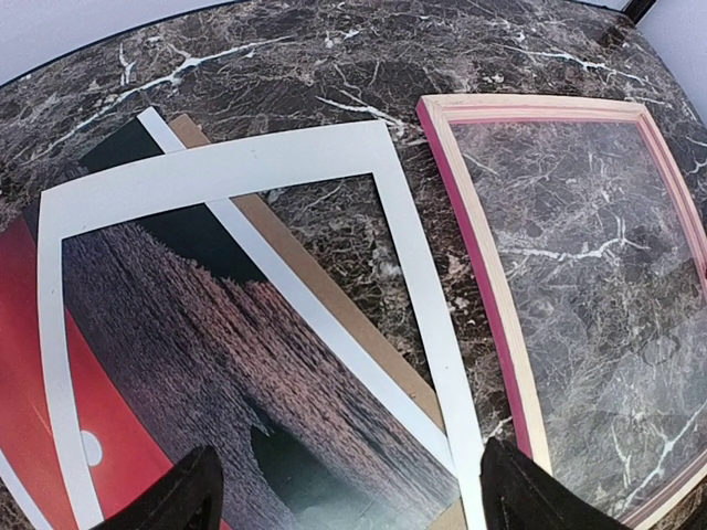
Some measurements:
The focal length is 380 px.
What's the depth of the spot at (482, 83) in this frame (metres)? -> 0.33
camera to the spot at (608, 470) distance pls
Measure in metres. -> 0.24
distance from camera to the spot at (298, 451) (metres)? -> 0.22
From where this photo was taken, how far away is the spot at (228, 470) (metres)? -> 0.21
